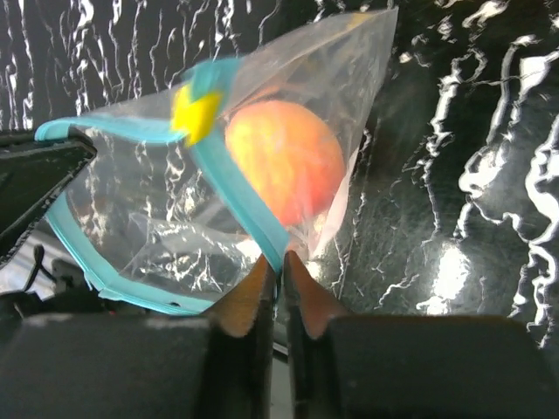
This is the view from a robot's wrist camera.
pixel [9, 229] depth value ... 170 millimeters
depth of pixel [117, 71] ... 380 millimeters
pixel [72, 171] depth value ... 172 millimeters
distance from pixel [117, 71] to pixel [80, 58] ... 66 millimeters
pixel [512, 182] depth from viewpoint ... 232 millimeters
pixel [454, 30] depth estimate ... 229 millimeters
